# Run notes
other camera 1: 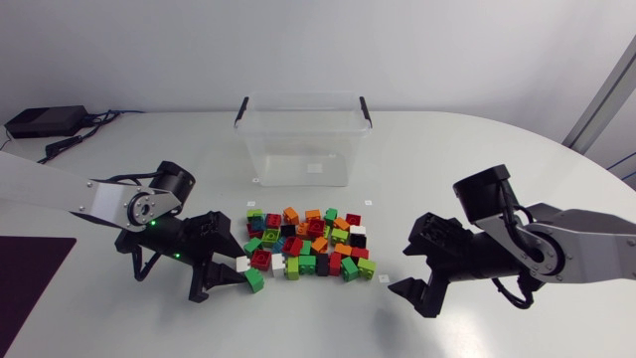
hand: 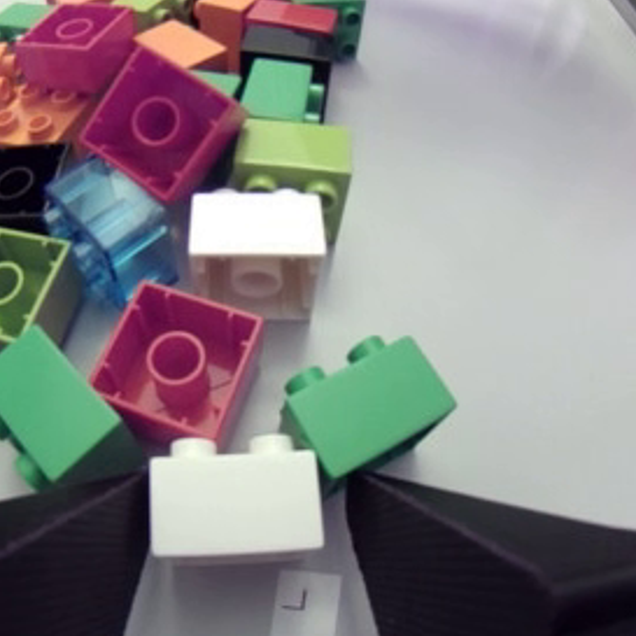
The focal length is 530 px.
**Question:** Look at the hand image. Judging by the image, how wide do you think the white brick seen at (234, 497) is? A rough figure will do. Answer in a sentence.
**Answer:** A grasp on the white brick seen at (234, 497) requires a jaw opening of about 2 centimetres.

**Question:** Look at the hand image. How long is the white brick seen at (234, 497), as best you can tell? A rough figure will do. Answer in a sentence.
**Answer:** Lengthwise, the white brick seen at (234, 497) comes in at around 3 centimetres.

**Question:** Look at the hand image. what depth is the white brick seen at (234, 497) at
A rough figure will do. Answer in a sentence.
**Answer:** The white brick seen at (234, 497) is at a depth of 9 centimetres.

